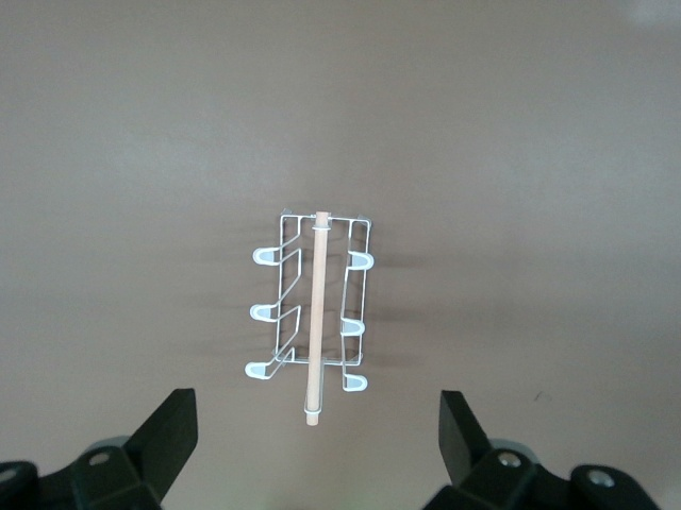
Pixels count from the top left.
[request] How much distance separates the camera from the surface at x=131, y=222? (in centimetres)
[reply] 62.1 centimetres.
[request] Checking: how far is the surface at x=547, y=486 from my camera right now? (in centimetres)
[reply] 10.2 centimetres.
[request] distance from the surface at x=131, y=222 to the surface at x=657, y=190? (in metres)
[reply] 0.799 metres.
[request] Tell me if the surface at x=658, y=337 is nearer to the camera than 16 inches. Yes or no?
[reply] No.
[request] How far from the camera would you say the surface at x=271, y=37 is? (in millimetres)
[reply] 585 millimetres.
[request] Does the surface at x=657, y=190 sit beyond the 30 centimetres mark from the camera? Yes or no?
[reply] Yes.
